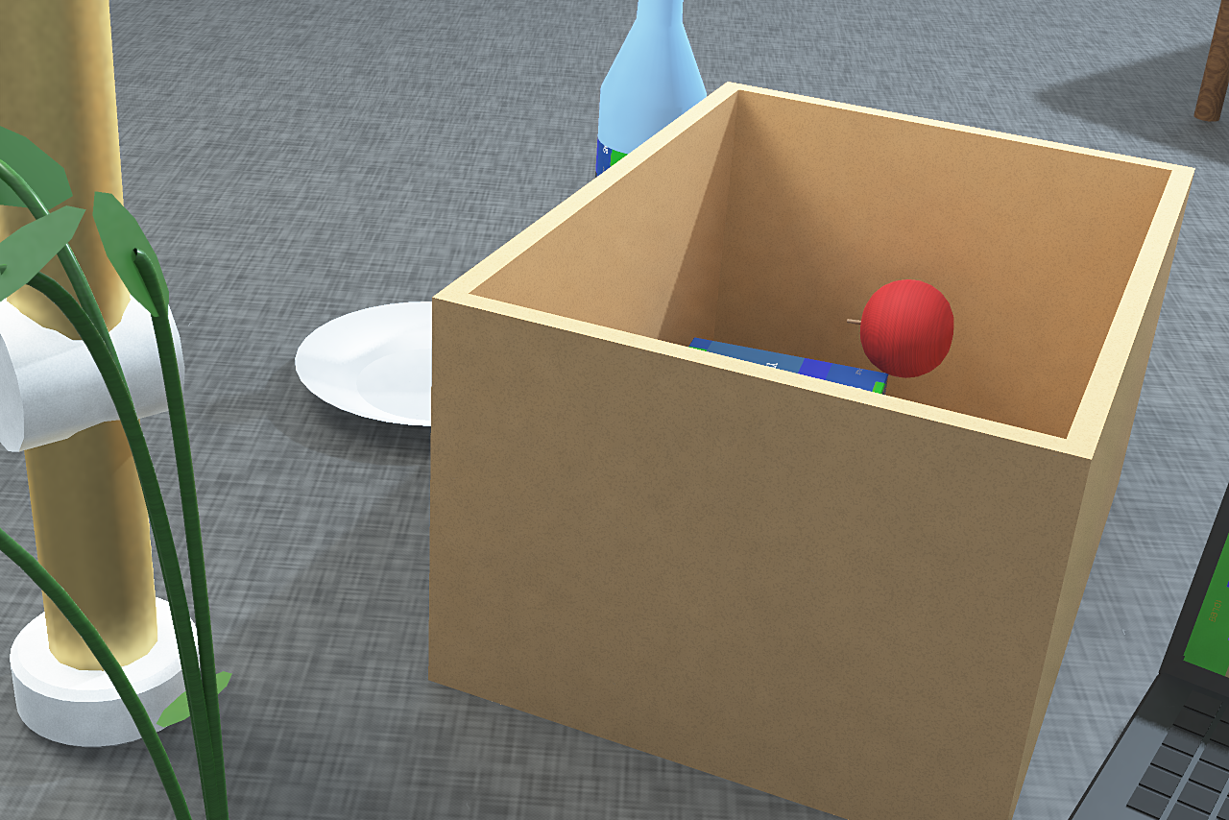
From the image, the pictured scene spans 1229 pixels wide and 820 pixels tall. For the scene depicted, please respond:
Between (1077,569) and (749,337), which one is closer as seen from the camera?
(1077,569)

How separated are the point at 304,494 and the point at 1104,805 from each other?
50.1 centimetres

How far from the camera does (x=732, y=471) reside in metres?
0.722

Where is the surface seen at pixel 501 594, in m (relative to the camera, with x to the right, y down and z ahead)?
(-0.056, 0.092, 0.806)

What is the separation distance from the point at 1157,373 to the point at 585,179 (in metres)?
0.561

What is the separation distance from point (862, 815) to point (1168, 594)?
0.979ft

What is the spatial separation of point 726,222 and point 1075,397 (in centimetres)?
25.8

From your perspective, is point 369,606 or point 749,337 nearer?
point 369,606

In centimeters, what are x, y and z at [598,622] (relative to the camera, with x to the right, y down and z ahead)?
(-0.8, 10.3, 78.9)

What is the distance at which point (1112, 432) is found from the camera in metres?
0.779

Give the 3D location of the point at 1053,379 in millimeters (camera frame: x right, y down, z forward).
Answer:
(286, -20, 1058)

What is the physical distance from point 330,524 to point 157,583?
0.111 meters

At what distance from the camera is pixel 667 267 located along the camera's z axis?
1014 millimetres

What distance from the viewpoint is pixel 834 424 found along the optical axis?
69.1 centimetres

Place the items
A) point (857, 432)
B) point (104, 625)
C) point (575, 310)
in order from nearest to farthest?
1. point (857, 432)
2. point (104, 625)
3. point (575, 310)

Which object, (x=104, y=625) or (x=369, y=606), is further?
(x=369, y=606)

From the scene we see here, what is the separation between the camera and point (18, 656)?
0.792 meters

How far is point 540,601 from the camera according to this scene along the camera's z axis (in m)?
0.798

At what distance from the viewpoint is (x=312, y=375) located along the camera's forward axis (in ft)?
3.619

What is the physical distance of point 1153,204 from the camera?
3.232ft

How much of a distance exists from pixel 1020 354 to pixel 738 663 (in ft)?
1.286

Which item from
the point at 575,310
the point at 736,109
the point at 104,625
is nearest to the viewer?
the point at 104,625

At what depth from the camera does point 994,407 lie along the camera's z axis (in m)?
1.083
